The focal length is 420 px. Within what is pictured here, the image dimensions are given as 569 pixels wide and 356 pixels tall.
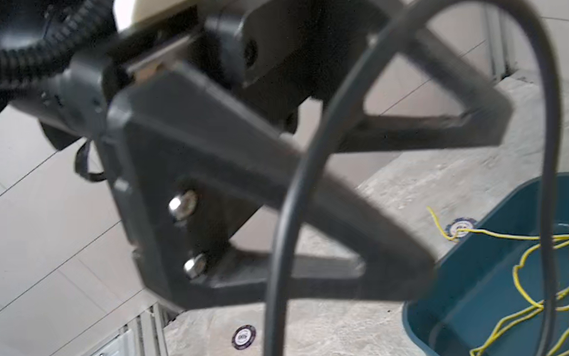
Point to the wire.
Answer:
[276,281]

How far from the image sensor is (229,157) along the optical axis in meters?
0.098

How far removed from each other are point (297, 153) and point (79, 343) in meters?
0.793

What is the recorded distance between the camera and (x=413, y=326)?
0.426 metres

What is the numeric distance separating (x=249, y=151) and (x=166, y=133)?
0.063ft

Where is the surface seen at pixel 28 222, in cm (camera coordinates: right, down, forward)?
(-39.6, 6.7, 63.7)

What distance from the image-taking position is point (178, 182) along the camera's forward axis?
0.111 m

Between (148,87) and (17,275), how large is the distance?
704 mm

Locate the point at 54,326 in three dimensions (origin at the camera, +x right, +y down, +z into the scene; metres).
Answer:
(-0.413, 0.247, 0.701)

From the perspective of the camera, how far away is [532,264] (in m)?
0.472

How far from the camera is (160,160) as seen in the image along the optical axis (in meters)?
0.104

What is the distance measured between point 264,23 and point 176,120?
0.177 ft

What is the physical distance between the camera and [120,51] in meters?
0.117

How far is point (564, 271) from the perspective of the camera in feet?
1.481

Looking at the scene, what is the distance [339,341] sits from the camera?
510 mm
